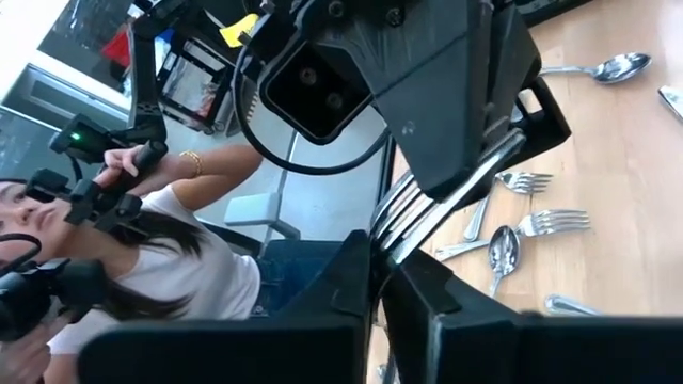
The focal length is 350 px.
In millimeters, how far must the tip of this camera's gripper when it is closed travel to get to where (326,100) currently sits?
93

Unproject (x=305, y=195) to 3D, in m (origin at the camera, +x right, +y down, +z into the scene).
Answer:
(-0.239, 0.042, 2.428)

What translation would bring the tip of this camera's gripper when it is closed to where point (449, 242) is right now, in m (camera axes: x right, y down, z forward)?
(0.145, 0.057, 0.385)

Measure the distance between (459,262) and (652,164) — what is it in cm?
23.6

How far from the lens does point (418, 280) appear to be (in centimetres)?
7.3

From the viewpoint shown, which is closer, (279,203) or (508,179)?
(508,179)

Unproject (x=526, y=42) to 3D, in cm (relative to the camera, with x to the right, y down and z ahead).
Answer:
(5.7, -4.5, 10.6)

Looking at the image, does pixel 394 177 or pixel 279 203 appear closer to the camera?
pixel 394 177

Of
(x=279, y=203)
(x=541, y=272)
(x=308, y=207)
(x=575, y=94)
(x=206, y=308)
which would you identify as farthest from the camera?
(x=308, y=207)

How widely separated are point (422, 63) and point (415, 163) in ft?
0.089

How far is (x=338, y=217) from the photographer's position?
2.089m

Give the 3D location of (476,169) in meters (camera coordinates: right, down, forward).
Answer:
(0.030, -0.005, 0.077)

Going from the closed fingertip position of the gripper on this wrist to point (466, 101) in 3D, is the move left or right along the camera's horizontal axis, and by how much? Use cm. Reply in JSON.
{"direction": "right", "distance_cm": 1.9}

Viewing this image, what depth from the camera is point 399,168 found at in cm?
63.1

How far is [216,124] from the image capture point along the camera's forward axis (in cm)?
378.6

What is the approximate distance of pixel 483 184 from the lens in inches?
3.11

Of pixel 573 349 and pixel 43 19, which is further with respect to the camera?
pixel 43 19

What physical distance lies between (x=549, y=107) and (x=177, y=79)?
4.384 metres

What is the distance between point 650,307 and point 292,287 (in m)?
0.831

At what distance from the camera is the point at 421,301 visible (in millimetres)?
66

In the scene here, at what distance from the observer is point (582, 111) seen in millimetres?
437

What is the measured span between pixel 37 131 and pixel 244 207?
349.6 centimetres

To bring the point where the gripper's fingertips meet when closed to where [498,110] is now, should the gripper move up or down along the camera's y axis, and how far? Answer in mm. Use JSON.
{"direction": "up", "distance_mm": 38}

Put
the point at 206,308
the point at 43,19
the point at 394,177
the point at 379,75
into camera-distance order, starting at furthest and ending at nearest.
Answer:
the point at 43,19
the point at 206,308
the point at 394,177
the point at 379,75

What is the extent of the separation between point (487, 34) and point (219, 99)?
401.2cm

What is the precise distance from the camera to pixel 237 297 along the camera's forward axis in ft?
2.827

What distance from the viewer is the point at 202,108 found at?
372.6 centimetres
